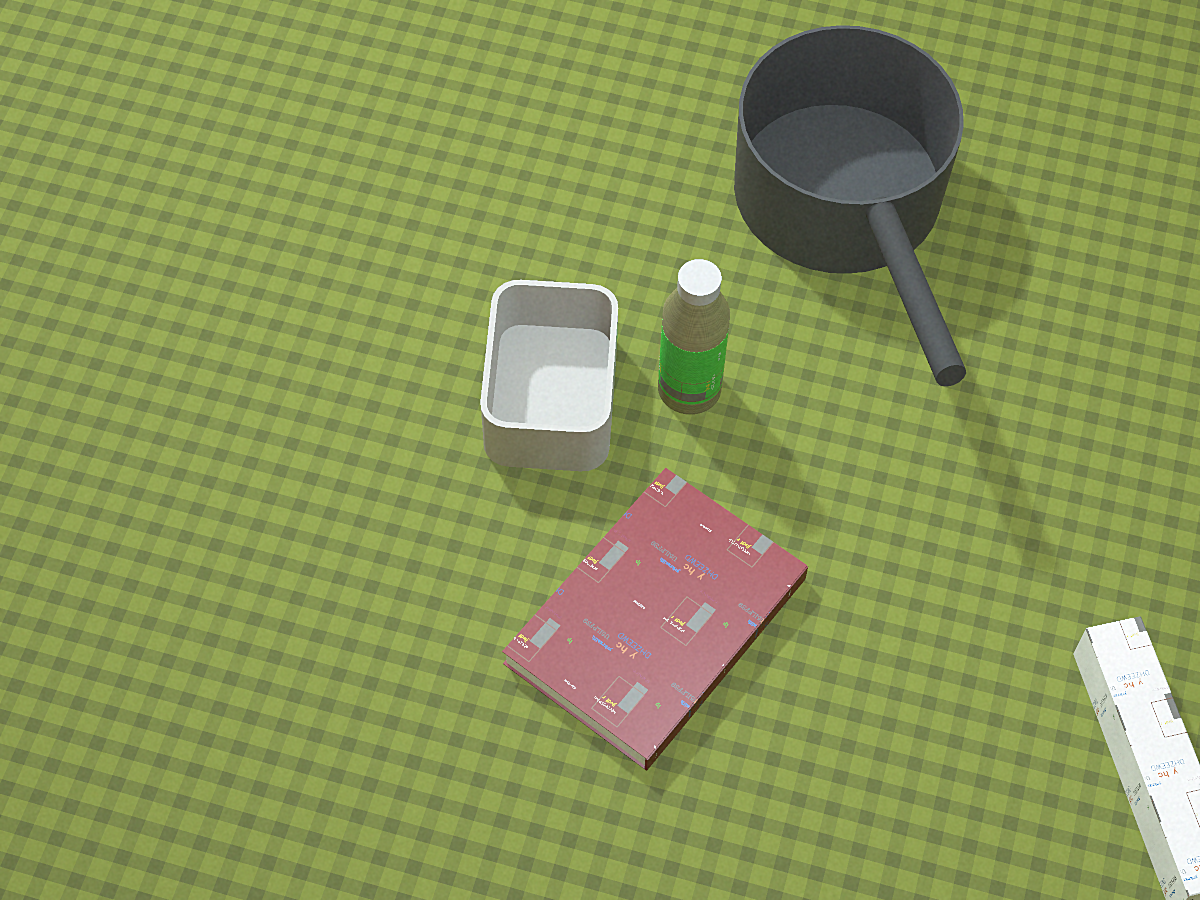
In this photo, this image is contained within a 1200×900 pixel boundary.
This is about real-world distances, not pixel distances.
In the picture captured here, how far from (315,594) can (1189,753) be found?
24.03 inches

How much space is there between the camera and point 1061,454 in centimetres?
159.3

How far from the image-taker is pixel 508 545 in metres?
1.551

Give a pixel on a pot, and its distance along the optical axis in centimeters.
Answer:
(852, 147), 172.4 centimeters

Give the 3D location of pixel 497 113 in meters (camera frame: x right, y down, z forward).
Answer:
(-0.083, -0.272, 1.742)

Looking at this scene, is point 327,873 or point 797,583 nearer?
point 327,873

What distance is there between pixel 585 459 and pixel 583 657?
15.9 centimetres

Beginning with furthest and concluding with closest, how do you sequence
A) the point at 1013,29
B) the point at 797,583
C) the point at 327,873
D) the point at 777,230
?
the point at 1013,29
the point at 777,230
the point at 797,583
the point at 327,873

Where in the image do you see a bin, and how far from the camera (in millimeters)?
[549,375], 1618 millimeters

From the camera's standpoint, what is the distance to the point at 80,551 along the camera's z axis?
60.81 inches

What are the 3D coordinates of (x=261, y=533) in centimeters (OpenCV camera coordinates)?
(-24.4, 6.0, 155.3)

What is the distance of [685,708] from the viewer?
1467 millimetres

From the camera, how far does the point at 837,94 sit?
5.687ft

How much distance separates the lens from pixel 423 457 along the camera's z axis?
158.5 cm

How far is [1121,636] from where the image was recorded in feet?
4.829

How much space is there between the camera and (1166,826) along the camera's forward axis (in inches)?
55.34

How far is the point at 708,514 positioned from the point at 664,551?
0.044 metres

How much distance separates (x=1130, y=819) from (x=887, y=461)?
31.2 centimetres

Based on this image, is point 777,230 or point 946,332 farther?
point 777,230
